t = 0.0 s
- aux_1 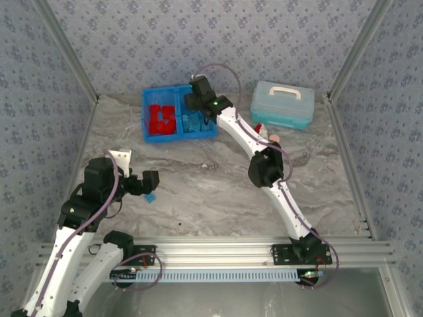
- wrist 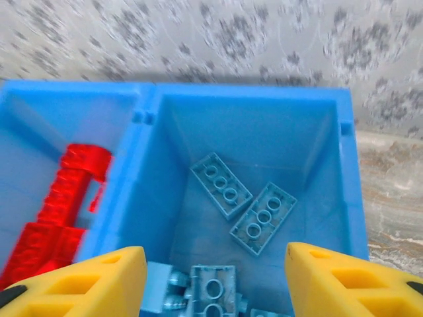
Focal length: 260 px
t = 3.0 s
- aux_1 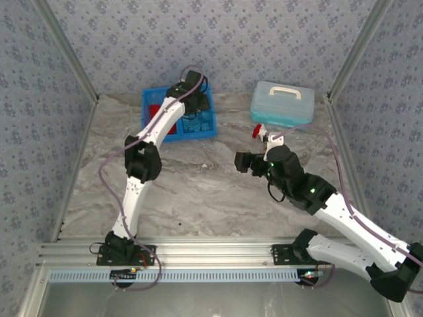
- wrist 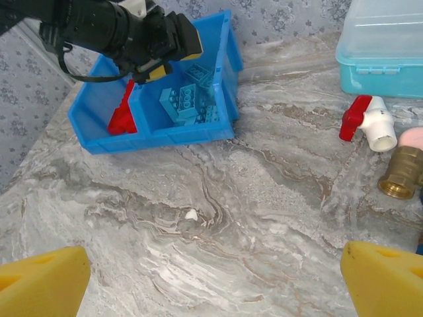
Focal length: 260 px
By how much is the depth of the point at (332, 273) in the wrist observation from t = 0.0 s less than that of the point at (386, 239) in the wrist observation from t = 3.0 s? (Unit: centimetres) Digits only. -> 22.8
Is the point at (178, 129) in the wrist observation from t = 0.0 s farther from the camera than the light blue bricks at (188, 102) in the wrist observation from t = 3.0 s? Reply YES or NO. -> NO.
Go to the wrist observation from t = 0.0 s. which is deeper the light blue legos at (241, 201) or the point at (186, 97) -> light blue legos at (241, 201)
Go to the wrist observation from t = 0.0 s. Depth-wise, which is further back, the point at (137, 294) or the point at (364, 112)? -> point at (364, 112)
